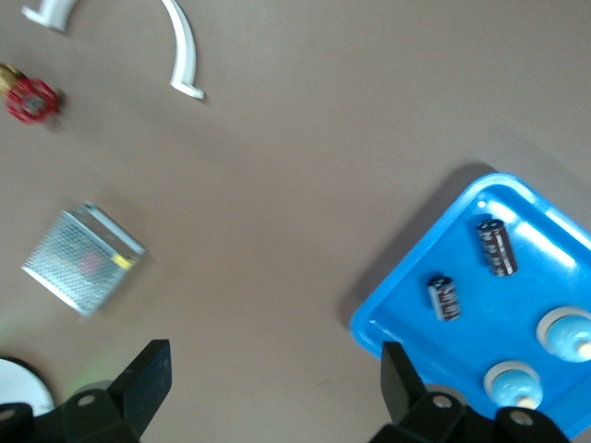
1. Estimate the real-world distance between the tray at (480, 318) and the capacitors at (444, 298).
about 77mm
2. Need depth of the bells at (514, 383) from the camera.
about 440mm
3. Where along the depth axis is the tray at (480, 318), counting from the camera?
about 453mm
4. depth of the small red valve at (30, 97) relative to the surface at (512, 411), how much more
about 291mm
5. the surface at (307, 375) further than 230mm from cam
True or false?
true
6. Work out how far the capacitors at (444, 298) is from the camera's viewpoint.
about 419mm
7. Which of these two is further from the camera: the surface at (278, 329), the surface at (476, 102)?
the surface at (278, 329)
